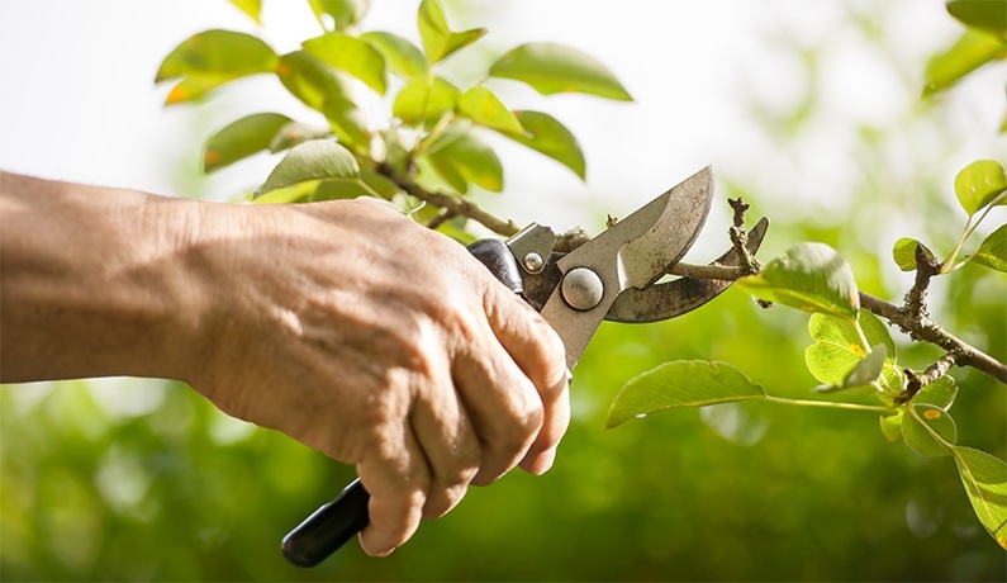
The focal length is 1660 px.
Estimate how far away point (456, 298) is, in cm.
56.3
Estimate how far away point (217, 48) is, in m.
0.723
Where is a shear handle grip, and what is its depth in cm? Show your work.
Pixel: (355, 496)
Opposite edges: (302, 564), (509, 250)
Span in the image = sqrt((509 - 302)^2 + (564 - 250)^2) = 376 px
Physical span ≈ 13.3 cm
Distance = focal length * physical span / span in the image = 1660 * 13.3 / 376 = 58.7 cm
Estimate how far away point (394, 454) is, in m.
0.553
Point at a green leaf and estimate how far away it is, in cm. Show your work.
Pixel: (682, 389)
Opposite edges: (612, 402), (759, 385)
Span in the image = sqrt((759 - 612)^2 + (402 - 385)^2) = 148 px
Physical span ≈ 5.2 cm
Distance = focal length * physical span / span in the image = 1660 * 5.2 / 148 = 58.3 cm
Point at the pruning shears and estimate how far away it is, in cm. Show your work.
Pixel: (568, 307)
Opposite edges: (283, 543), (712, 189)
Span in the image = sqrt((712 - 283)^2 + (543 - 189)^2) = 556 px
Physical span ≈ 20.9 cm
Distance = focal length * physical span / span in the image = 1660 * 20.9 / 556 = 62.4 cm
